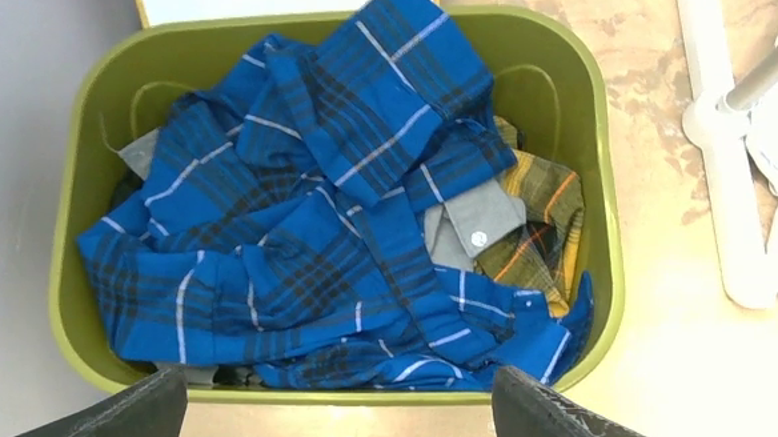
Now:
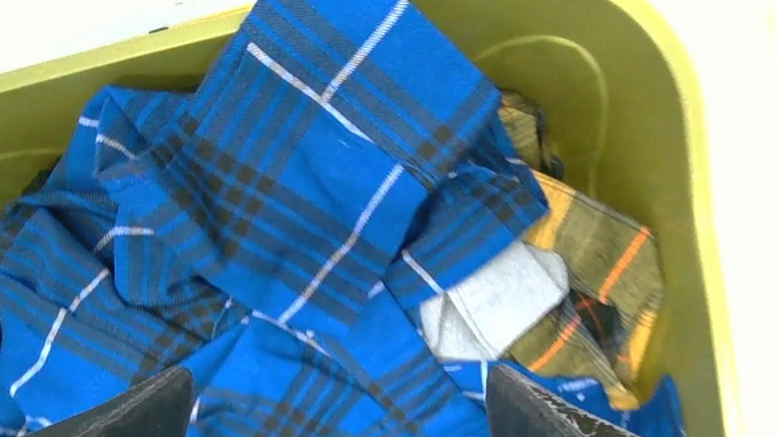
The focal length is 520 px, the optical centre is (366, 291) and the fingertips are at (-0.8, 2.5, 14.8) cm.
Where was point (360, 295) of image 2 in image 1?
[390, 181]
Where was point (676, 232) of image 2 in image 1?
[592, 176]
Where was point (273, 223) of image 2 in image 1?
[349, 114]
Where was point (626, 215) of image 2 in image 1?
[564, 164]
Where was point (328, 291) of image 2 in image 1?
[371, 170]
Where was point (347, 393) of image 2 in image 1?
[364, 262]
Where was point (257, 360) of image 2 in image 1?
[311, 216]
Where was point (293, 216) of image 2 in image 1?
[361, 114]
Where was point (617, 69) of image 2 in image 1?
[565, 90]
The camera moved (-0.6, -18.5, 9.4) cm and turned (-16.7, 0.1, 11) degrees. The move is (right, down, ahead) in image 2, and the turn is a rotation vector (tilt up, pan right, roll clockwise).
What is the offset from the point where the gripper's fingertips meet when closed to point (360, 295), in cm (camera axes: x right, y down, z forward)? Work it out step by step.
Match in image 1: (390, 181)
Lens distortion: small
With the camera's turn undone = (390, 181) rotated by (16.7, -0.1, -11) degrees = (352, 5)
Shift in y = 5 - 295 = -290 px
Pixels from centre = 5 - 291 = -286 px
Depth = (focal length * move down - pixels from centre * move ahead) / shift = (520 * (-18.5) - (-286) * 9.4) / (-290) = (-9620 - (-2688.4)) / (-290) = -6931.6 / (-290) = 23.9 cm
Right of the camera = (x - centre x) * depth / focal length = (360 - 366) * 23.9 / 520 = -0.3 cm
Down from the camera = (y - centre y) * depth / focal length = (295 - 291) * 23.9 / 520 = 0.2 cm
Offset = (right, down, depth) - fingertips = (-0.3, 0.2, 23.9) - (-0.8, 2.5, 14.8) = (0.5, -2.3, 9.1) cm
Between the fingers? no
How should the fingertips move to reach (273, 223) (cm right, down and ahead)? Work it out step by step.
Match in image 1: (349, 114)
Lens distortion: small
With the camera's turn undone = (349, 114) rotated by (16.7, -0.1, -11) degrees = (290, -71)
Shift in y = -71 - 223 = -294 px
Pixels from centre = -71 - 291 = -362 px
Depth = (focal length * move down - pixels from centre * move ahead) / shift = (520 * (-18.5) - (-362) * 9.4) / (-294) = (-9620 - (-3402.8)) / (-294) = -6217.2 / (-294) = 21.1 cm
Right of the camera = (x - centre x) * depth / focal length = (273 - 366) * 21.1 / 520 = -3.8 cm
Down from the camera = (y - centre y) * depth / focal length = (223 - 291) * 21.1 / 520 = -2.8 cm
Offset = (right, down, depth) - fingertips = (-3.8, -2.8, 21.1) - (-0.8, 2.5, 14.8) = (-3.0, -5.3, 6.3) cm
Between the fingers? no
